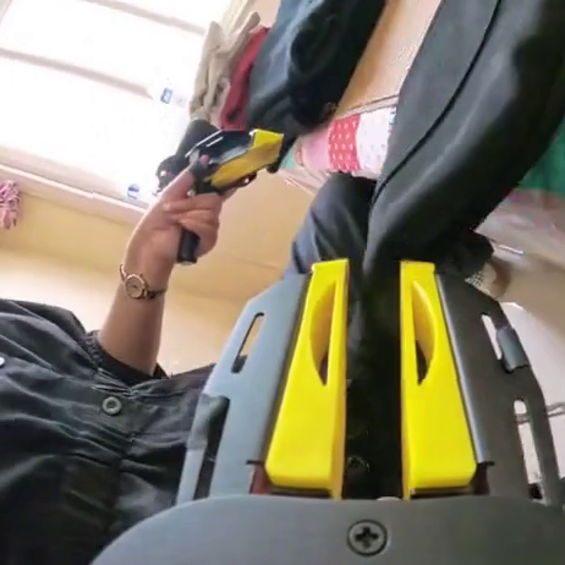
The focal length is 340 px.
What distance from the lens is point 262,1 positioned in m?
1.459

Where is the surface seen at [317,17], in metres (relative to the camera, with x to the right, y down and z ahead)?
(0.039, -0.505, 0.544)

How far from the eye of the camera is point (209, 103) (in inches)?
31.25

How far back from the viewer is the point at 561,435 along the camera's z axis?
0.630m

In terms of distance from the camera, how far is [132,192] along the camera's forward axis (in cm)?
181.4

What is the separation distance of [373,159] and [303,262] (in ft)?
0.634

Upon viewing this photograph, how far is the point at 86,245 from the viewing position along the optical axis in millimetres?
1785

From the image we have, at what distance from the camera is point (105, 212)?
1742 millimetres

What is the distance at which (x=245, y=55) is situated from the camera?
2.616ft

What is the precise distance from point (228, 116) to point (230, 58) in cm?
16.1

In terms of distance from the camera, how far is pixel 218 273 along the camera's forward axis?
2015mm

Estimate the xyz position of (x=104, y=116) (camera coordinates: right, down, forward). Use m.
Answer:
(-1.034, -0.890, 1.699)

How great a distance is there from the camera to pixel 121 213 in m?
1.761

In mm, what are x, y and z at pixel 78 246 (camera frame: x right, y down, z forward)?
(-1143, -190, 1775)

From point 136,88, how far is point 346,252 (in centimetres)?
179.2
